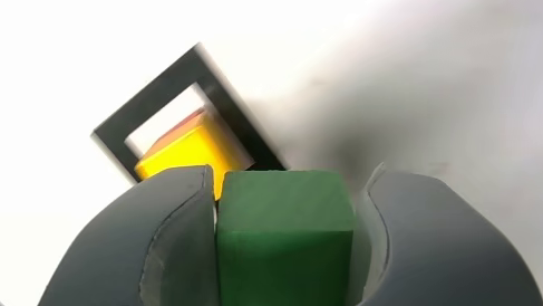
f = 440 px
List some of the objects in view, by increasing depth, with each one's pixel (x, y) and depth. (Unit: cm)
yellow cube: [199, 140], 26.2 cm
black square frame: [193, 67], 28.8 cm

